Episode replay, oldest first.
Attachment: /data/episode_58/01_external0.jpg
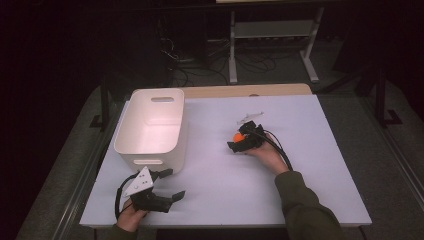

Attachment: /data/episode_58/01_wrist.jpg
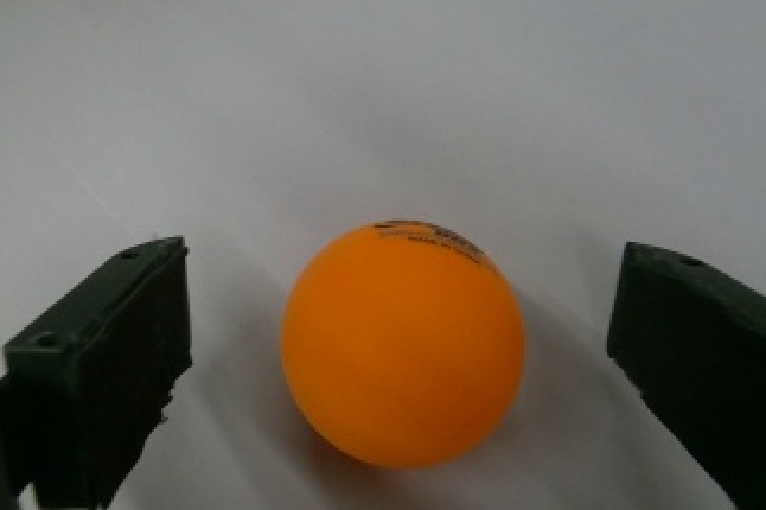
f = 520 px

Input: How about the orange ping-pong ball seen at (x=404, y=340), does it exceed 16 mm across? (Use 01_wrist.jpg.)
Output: Yes.
